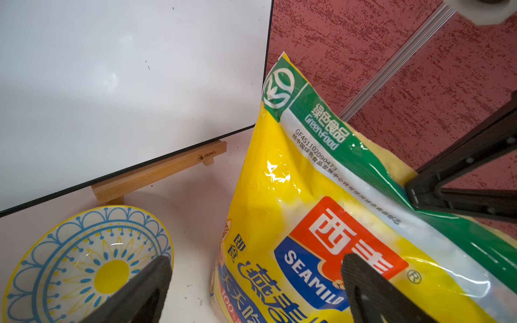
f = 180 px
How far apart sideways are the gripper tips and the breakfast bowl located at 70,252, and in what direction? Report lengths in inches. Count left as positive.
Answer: +7.7
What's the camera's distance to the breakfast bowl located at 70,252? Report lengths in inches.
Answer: 7.5
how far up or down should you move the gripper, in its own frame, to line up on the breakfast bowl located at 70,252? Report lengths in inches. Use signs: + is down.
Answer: +3.1
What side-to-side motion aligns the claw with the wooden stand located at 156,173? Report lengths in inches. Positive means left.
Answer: +5.4
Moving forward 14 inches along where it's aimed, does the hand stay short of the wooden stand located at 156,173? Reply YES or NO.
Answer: NO.
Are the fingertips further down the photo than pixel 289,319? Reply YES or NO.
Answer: NO.
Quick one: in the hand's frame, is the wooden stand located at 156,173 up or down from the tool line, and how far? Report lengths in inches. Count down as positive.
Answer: +1.5
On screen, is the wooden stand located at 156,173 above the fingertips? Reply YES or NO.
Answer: YES.
